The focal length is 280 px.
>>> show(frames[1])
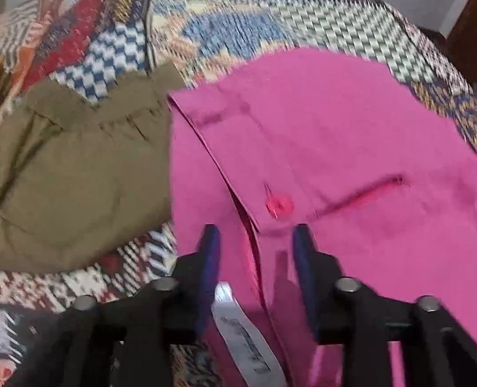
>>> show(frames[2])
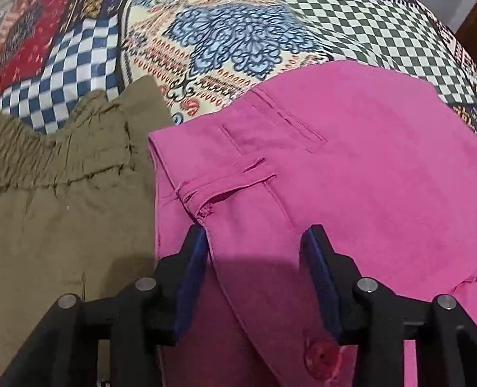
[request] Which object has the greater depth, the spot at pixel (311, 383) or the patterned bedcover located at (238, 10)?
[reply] That would be the patterned bedcover located at (238, 10).
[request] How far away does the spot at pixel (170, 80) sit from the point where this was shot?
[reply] Roughly 0.196 m.
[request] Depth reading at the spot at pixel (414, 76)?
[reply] Maybe 0.261 m.
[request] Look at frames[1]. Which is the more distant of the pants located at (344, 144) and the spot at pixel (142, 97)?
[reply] The spot at pixel (142, 97), it's more distant.
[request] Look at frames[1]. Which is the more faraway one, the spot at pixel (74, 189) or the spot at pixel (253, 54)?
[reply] the spot at pixel (253, 54)
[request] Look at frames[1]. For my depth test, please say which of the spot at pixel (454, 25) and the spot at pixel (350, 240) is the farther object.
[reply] The spot at pixel (454, 25) is farther.
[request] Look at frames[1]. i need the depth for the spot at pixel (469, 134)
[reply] 0.271 m, roughly.
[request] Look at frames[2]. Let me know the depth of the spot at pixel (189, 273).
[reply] Maybe 0.097 m.
